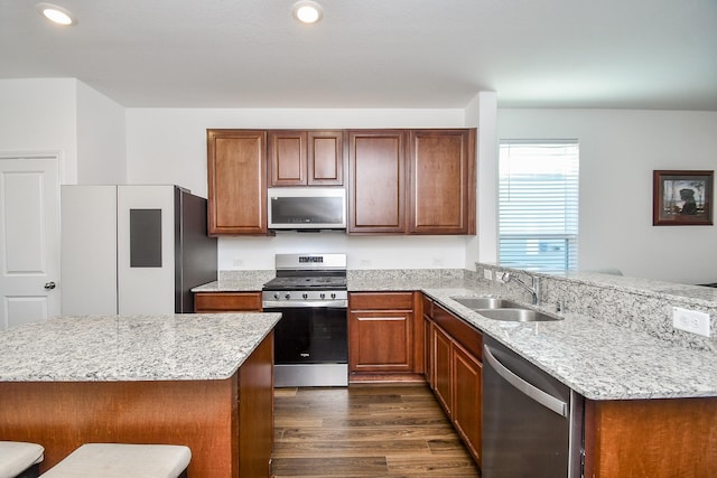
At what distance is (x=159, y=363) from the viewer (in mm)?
1071

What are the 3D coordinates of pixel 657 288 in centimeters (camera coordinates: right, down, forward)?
(137, 23, 150)

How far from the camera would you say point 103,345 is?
1.25 meters

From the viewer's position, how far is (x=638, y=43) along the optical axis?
219cm

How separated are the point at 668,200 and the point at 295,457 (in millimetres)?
4231

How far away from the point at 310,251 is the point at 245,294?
809mm

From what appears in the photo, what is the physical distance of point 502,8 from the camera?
1842mm

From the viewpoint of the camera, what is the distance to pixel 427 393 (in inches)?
106

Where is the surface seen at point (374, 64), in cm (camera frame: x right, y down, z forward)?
(12, -131, 246)

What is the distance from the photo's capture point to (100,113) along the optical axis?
116 inches

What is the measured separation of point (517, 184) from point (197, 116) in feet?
10.9

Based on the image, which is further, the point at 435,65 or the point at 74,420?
the point at 435,65

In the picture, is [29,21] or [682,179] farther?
[682,179]

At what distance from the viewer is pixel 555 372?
1039mm

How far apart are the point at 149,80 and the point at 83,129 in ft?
2.31

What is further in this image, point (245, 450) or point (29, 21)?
point (29, 21)

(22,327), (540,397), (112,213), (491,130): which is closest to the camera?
(540,397)

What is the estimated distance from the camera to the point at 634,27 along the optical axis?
2.02 meters

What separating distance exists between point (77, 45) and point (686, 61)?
4317mm

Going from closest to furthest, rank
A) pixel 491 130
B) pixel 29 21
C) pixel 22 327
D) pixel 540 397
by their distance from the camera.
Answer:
pixel 540 397 < pixel 22 327 < pixel 29 21 < pixel 491 130

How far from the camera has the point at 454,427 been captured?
2.12m

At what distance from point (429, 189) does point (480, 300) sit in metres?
1.16

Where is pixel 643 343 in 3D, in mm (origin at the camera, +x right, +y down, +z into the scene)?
(1141, 417, 1312)
